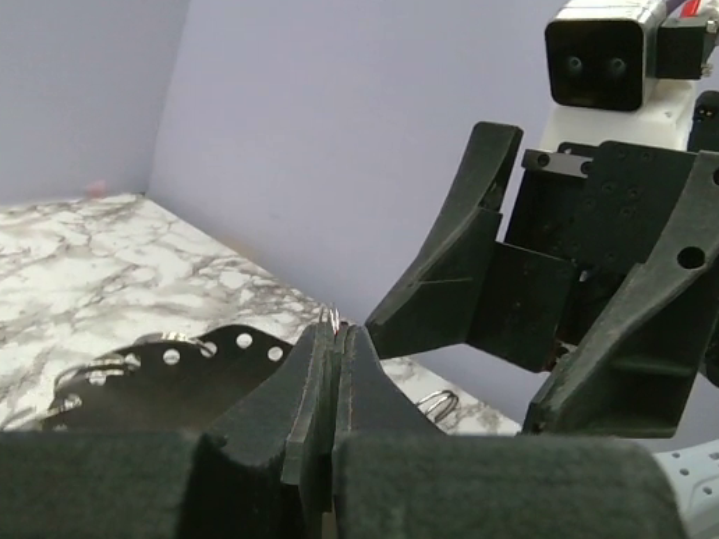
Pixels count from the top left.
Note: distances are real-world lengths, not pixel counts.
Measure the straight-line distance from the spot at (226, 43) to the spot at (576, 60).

715 millimetres

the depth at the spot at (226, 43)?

825 millimetres

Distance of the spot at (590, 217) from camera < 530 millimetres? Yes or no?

yes

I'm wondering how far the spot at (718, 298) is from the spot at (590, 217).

56 millimetres

